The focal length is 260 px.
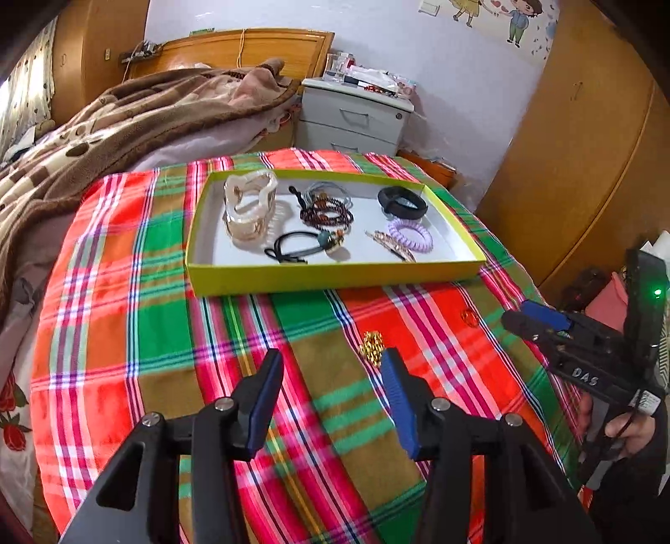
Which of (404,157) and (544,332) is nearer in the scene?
(544,332)

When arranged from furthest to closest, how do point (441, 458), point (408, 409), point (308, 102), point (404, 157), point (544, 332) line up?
point (404, 157), point (308, 102), point (544, 332), point (408, 409), point (441, 458)

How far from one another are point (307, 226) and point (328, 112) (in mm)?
762

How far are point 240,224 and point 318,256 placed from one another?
0.243 ft

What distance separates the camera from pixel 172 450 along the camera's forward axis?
0.06 metres

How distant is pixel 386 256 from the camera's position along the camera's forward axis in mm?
247

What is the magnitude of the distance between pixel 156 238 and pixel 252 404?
212mm

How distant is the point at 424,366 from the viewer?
18.2 centimetres

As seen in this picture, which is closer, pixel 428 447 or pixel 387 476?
pixel 428 447

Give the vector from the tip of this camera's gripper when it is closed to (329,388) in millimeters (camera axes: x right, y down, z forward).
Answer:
(-1, 30, 28)

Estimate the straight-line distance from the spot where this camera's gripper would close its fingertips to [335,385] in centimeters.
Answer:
4.2

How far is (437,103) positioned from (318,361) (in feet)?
4.56

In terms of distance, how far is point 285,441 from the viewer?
13.1cm

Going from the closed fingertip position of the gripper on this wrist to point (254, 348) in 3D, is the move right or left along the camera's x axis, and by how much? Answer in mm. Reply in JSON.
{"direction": "left", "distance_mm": 51}

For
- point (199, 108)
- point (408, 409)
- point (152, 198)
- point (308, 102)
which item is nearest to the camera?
point (408, 409)

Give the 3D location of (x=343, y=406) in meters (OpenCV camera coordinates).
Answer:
(0.008, 0.075, 0.152)

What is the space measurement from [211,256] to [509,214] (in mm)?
1223

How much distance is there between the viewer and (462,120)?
99.9 cm

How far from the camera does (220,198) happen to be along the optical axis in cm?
25.6

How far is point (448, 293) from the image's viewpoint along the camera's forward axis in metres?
0.24

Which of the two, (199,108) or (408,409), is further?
(199,108)

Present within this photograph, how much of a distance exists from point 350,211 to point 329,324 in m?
0.15

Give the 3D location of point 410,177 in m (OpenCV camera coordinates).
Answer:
(0.136, -0.189, 0.396)

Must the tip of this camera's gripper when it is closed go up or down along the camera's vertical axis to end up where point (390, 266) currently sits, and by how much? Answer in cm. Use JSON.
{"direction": "up", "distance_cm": 5.1}

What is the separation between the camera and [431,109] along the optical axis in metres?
1.01

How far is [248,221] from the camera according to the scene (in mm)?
193

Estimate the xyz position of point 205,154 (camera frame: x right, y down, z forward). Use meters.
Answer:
(-0.286, -0.305, 0.481)
